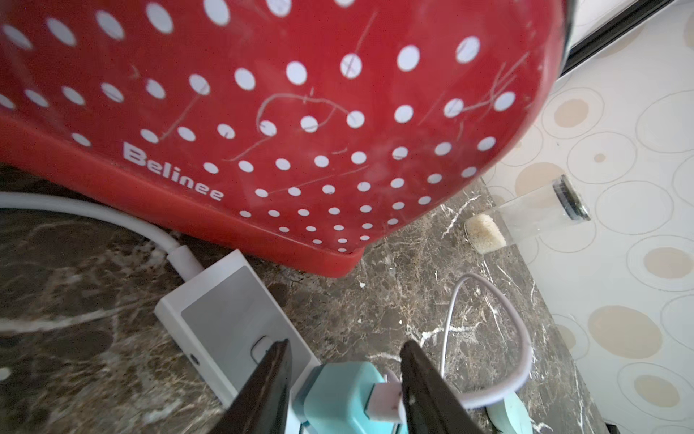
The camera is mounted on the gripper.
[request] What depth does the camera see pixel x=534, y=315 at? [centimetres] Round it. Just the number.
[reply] 49
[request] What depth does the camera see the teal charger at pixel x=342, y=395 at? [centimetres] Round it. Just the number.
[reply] 11
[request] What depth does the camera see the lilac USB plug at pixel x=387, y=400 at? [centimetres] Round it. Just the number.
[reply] 10
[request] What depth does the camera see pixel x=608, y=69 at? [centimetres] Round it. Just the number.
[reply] 52
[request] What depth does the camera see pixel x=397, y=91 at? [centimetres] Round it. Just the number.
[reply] 8
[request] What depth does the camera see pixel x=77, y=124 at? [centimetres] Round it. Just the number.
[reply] 10
